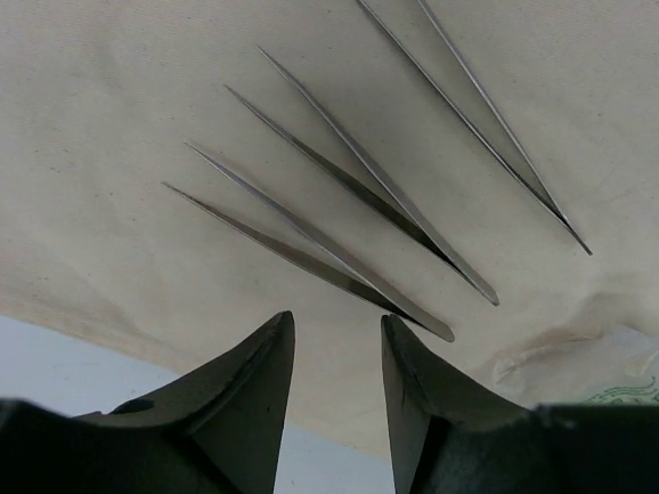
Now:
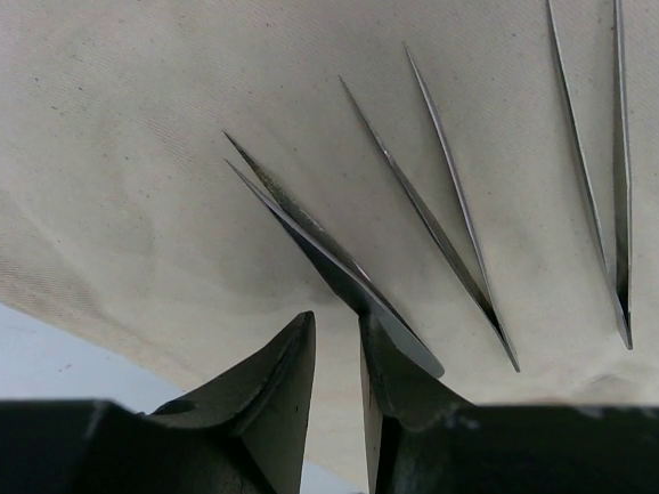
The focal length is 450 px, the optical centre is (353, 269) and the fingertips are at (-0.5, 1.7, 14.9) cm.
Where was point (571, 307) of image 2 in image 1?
[516, 228]
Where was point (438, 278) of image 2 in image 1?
[380, 230]
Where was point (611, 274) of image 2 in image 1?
[533, 186]
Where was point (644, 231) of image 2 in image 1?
[538, 135]
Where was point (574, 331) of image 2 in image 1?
[534, 253]
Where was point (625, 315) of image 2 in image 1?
[568, 226]
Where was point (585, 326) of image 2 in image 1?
[541, 244]
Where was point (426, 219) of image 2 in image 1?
[341, 180]
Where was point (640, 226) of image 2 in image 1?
[531, 133]
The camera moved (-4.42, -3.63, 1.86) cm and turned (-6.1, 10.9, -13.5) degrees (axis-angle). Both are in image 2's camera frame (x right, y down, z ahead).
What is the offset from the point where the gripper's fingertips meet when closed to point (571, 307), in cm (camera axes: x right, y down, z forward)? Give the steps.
In image 1: (516, 228)
Lens distortion: small
Corrected for the turn = (516, 228) rotated by (6.1, -10.9, 13.5) degrees = (437, 211)
Shift in x = 437 - 571 = -134 px
Pixels from centre = 437 - 353 = 84 px
Depth = (focal length * move right - pixels from centre * move ahead) / shift = (450 * (-4.42) - 84 * 1.86) / (-134) = (-1989 - 156.24) / (-134) = -2145.24 / (-134) = 16.0 cm
Right of the camera = (x - centre x) * depth / focal length = (571 - 353) * 16.0 / 450 = 7.8 cm
Down from the camera = (y - centre y) * depth / focal length = (307 - 269) * 16.0 / 450 = 1.4 cm
From the fingertips = (right, down, depth) - fingertips = (7.8, 1.4, 16.0) - (-0.5, 1.7, 14.9) = (8.3, -0.3, 1.1) cm
Between the fingers? no
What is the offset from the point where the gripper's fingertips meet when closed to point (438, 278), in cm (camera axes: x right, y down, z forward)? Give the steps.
In image 1: (380, 230)
Lens distortion: small
Corrected for the turn = (380, 230) rotated by (6.1, -10.9, 13.5) degrees = (309, 178)
Shift in x = 309 - 438 = -129 px
Pixels from centre = 309 - 353 = -44 px
Depth = (focal length * move right - pixels from centre * move ahead) / shift = (450 * (-4.42) - (-44) * 1.86) / (-129) = (-1989 - (-81.84)) / (-129) = -1907.16 / (-129) = 14.8 cm
Right of the camera = (x - centre x) * depth / focal length = (438 - 353) * 14.8 / 450 = 2.8 cm
Down from the camera = (y - centre y) * depth / focal length = (278 - 269) * 14.8 / 450 = 0.3 cm
From the fingertips = (right, down, depth) - fingertips = (2.8, 0.3, 14.8) - (-0.5, 1.7, 14.9) = (3.3, -1.4, -0.1) cm
Between the fingers? maybe
